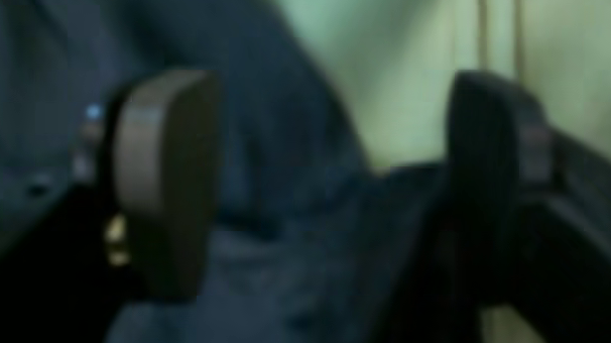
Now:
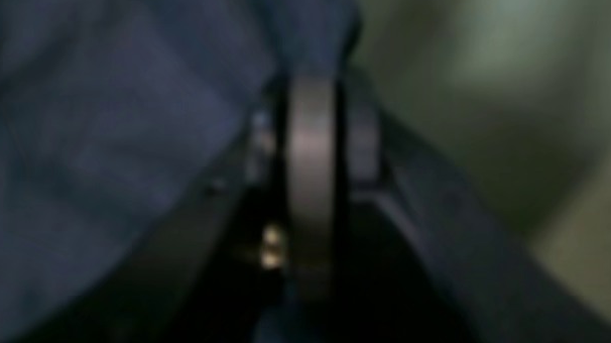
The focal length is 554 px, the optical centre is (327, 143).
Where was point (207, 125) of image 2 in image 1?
[95, 105]
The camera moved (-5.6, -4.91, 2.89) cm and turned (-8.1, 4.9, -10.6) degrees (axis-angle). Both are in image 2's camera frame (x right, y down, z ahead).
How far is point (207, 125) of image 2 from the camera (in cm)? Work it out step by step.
Same point in image 1: (95, 105)
Lens distortion: small
Without the rotation = (95, 105) rotated by (8.1, -4.9, 10.6) degrees = (50, -28)
Shift in x = 50 - 207 = -157 px
Pixels from centre = 50 - 327 = -277 px
Depth = (focal length * move right - pixels from centre * move ahead) / shift = (554 * (-5.6) - (-277) * 2.89) / (-157) = (-3102.4 - (-800.53)) / (-157) = -2301.87 / (-157) = 14.7 cm
